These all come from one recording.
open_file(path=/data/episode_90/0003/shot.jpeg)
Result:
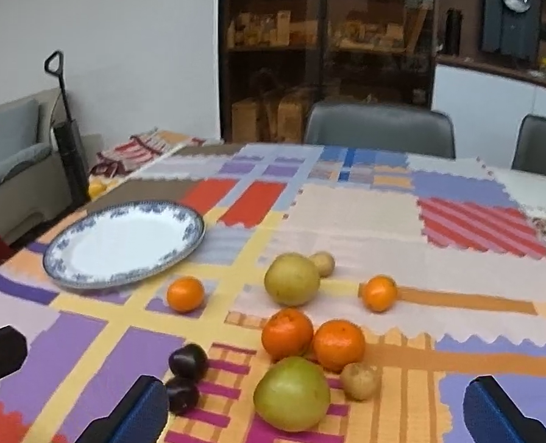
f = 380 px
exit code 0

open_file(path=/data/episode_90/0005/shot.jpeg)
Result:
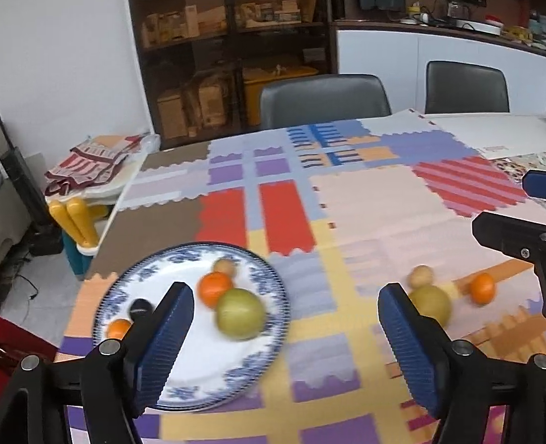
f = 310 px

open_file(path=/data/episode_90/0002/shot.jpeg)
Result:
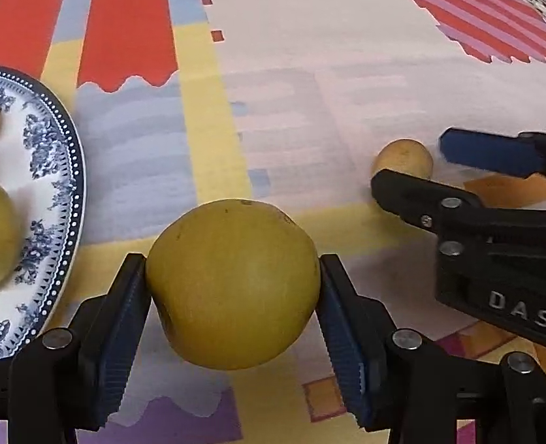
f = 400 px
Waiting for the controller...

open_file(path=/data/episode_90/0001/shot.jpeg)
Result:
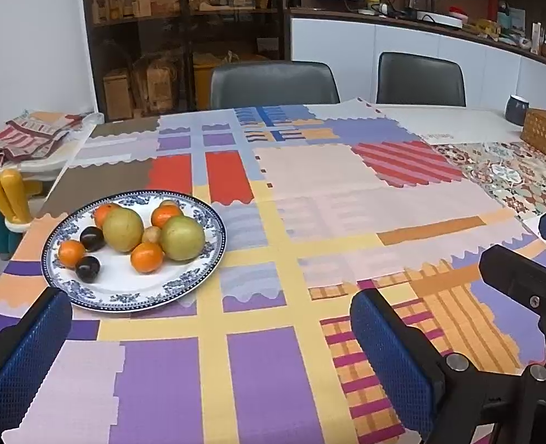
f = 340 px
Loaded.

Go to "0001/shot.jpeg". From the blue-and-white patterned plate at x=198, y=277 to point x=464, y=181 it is 495 millimeters.
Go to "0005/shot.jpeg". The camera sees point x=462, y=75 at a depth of 835 millimeters.
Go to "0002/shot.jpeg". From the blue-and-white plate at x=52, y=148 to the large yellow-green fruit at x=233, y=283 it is 130 millimeters.
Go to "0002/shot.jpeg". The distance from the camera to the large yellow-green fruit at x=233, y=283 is 92 millimeters.
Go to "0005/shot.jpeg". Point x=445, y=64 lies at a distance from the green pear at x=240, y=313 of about 1063 millimeters.
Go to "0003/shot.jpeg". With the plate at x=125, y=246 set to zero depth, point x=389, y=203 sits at 105 millimeters.
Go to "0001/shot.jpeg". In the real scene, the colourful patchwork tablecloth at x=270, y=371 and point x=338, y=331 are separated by 75 millimeters, point to point.
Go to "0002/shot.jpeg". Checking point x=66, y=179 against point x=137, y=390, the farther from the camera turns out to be point x=66, y=179.
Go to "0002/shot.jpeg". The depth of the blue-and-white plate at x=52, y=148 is 167 millimeters.
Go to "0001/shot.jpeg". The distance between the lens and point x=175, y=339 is 282 millimeters.
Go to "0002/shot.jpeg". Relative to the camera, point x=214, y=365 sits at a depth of 98 millimeters.
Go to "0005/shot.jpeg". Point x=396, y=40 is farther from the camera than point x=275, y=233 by 643 millimeters.
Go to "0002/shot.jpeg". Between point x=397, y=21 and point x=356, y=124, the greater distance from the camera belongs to point x=397, y=21.
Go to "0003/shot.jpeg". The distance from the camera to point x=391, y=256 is 418 millimeters.
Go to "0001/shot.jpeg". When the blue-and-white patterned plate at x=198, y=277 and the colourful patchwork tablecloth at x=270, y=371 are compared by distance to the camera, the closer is the colourful patchwork tablecloth.
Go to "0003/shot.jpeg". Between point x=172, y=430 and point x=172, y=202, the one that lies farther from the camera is point x=172, y=202.
